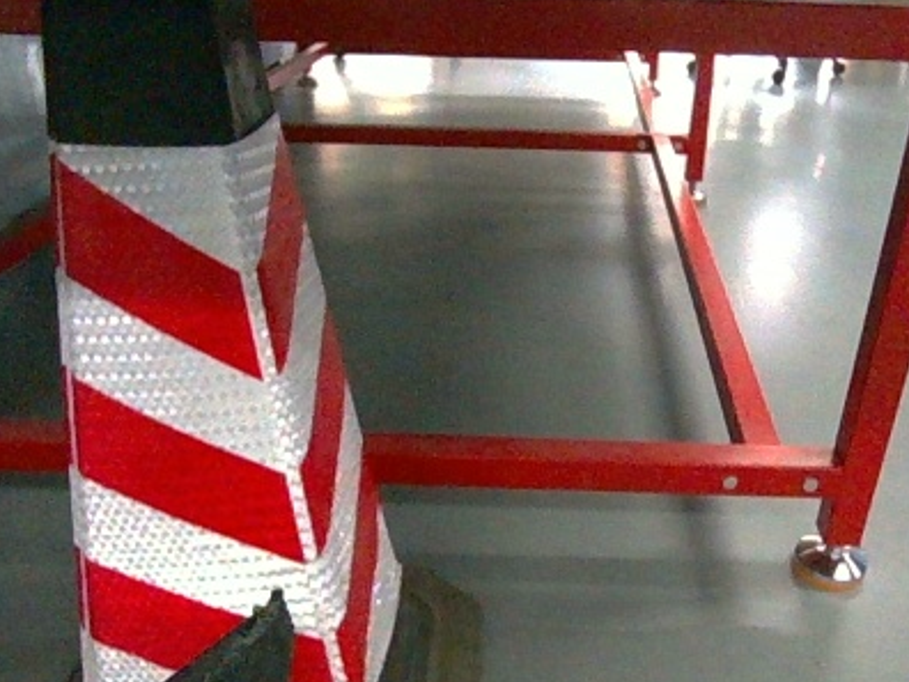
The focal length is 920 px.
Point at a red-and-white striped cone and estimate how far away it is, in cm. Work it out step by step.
Pixel: (223, 485)
Edges: (59, 311), (323, 293)
Apparent span = sqrt((323 - 59)^2 + (311 - 293)^2) = 265 px
Physical span ≈ 16.5 cm
Distance = focal length * physical span / apparent span = 920 * 16.5 / 265 = 57.3 cm
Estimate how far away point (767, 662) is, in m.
0.879
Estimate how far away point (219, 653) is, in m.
0.091
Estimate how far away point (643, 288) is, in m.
1.642
